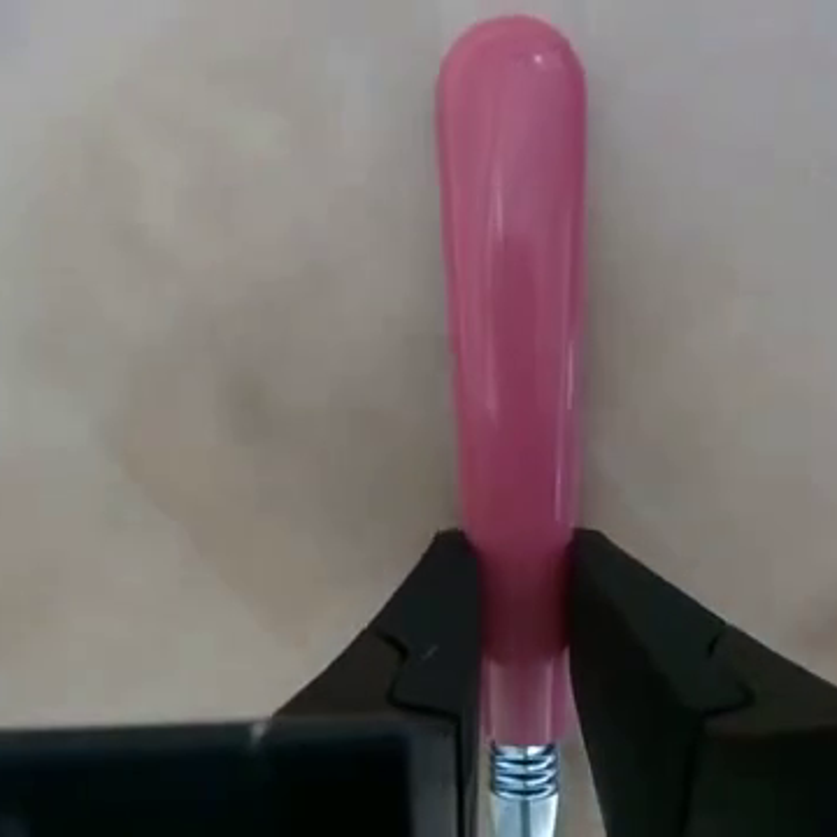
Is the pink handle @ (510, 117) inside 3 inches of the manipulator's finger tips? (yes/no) Yes.
